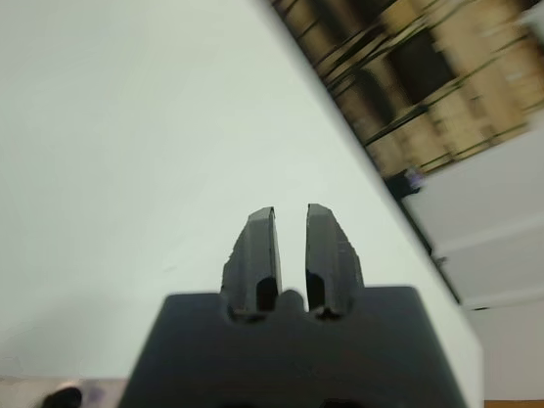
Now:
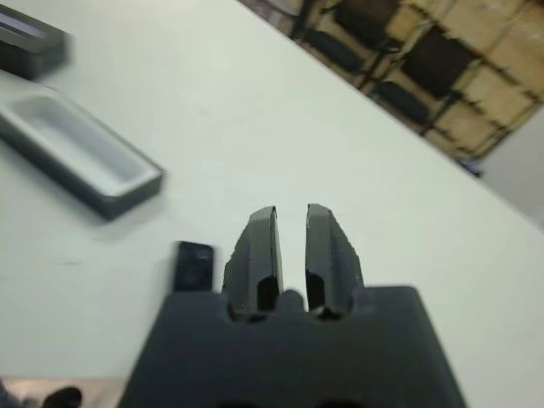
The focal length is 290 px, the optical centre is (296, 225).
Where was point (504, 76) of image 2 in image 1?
[472, 106]
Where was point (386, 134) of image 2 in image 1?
[318, 144]
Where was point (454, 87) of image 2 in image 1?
[426, 100]
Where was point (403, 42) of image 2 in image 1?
[393, 35]
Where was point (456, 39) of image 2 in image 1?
[442, 53]
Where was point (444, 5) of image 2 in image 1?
[444, 11]
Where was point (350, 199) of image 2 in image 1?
[209, 241]
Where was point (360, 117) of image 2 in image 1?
[292, 113]
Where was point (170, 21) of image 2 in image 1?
out of view
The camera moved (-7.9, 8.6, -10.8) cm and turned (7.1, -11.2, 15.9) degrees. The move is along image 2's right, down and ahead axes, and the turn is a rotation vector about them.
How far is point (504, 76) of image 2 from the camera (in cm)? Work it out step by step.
In image 1: (472, 106)
Lens distortion: small
Corrected for the turn = (472, 106) rotated by (-7.1, 11.2, -15.9) degrees = (507, 78)
Parallax in x = 507 − 504 = 3 px, too small to triangulate
Estimated depth ≈ 215.2 cm
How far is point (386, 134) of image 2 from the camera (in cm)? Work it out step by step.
In image 1: (318, 144)
Lens distortion: small
Corrected for the turn = (318, 144) rotated by (-7.1, 11.2, -15.9) degrees = (356, 169)
Parallax in y = 169 − 134 = 35 px
Pixels from centre = 169 − 225 = -56 px
Depth = (focal length × move down − pixels from centre × move ahead) ÷ parallax = (290 × 8.6 − (-56) × (-10.8)) ÷ 35 = (2494 − 604.8) ÷ 35 = 1889.2 ÷ 35 = 54.0 cm
